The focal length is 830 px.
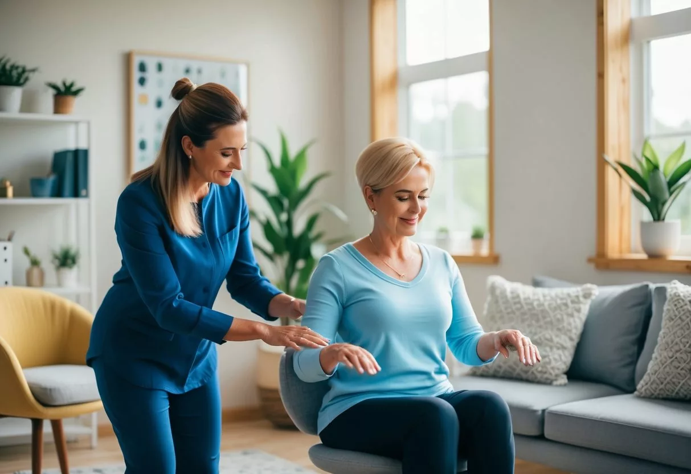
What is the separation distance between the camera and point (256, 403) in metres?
4.98

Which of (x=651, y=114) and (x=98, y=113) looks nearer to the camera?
(x=651, y=114)

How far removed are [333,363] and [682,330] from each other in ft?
5.42

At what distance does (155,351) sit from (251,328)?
26 cm

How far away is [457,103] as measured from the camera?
15.6 feet

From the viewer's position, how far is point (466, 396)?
6.37 ft

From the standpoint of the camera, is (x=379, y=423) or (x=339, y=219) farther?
(x=339, y=219)

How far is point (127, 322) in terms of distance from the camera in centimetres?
194

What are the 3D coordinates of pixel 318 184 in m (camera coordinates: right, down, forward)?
(-0.17, -0.33, 5.24)

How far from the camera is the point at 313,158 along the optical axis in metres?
5.24

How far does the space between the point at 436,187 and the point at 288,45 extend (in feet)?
4.24

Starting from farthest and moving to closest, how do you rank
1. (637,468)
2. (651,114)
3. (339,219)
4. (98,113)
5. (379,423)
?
(339,219) → (98,113) → (651,114) → (637,468) → (379,423)

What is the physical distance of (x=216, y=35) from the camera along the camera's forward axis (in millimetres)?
4863

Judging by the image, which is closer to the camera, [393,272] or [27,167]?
[393,272]

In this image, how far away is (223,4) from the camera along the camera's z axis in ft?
16.1

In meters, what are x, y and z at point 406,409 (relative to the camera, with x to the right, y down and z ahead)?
(0.14, 0.39, 1.87)

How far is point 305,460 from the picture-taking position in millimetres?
4000

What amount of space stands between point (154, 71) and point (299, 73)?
0.97 meters

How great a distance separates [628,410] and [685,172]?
1.10 m

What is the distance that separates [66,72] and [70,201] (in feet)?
2.49

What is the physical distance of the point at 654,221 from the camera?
11.5 ft

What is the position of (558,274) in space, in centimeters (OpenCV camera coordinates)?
(103, 18, 398)

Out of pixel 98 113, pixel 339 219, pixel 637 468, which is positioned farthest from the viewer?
pixel 339 219
